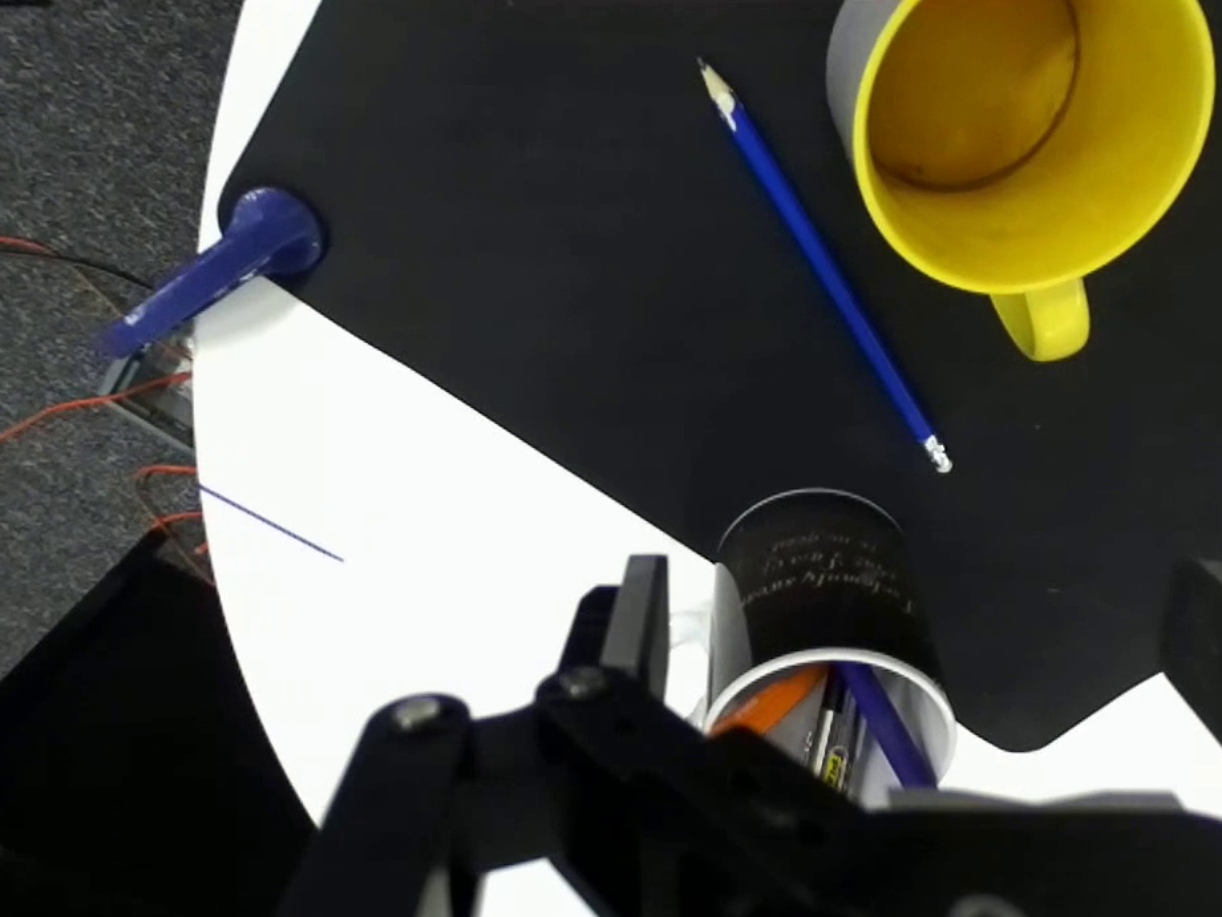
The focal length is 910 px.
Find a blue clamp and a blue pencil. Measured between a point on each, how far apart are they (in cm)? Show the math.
Blue clamp: pixel (272, 237), depth ≈ 31.5 cm
Blue pencil: pixel (744, 134), depth ≈ 29.9 cm
Gap across the image ≈ 16.6 cm
Depth gap = 31.5 - 29.9 = 1.6 cm
Straight-line distance = √(gap across the image² + depth gap²) = √(16.6² + 1.6²) = 16.7 cm
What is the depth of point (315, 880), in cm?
8.2
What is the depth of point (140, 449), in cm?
126.7
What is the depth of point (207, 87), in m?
1.01
